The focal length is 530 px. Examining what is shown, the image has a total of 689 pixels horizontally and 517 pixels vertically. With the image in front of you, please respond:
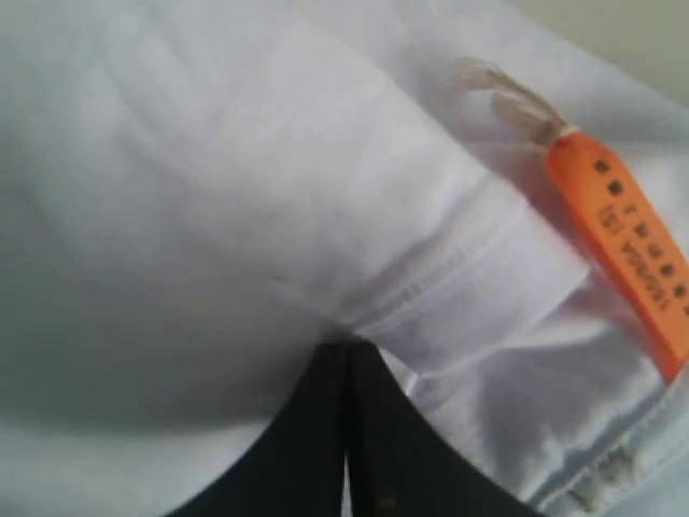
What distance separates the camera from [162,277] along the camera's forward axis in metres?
0.106

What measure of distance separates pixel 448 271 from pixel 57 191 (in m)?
0.078

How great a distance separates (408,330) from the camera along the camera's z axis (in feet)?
0.378

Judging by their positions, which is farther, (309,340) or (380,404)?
(309,340)

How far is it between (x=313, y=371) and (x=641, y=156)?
88 mm

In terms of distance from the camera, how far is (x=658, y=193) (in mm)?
122

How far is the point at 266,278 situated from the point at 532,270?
2.25 inches

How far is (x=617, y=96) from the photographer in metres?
0.122

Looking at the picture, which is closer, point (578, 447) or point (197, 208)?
point (197, 208)

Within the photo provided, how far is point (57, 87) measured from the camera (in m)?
0.095

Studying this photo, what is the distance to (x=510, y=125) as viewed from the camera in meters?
0.115

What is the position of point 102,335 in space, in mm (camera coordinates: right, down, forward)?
(-48, 20, 108)

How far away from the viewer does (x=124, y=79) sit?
3.84 inches

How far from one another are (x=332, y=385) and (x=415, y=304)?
1.08 inches

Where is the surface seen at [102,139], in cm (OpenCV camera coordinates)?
(-4.4, -1.8, 9.8)

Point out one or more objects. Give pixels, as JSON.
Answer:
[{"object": "orange tag", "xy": [624, 242]}]

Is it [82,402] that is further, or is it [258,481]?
[82,402]

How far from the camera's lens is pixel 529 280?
0.379 ft
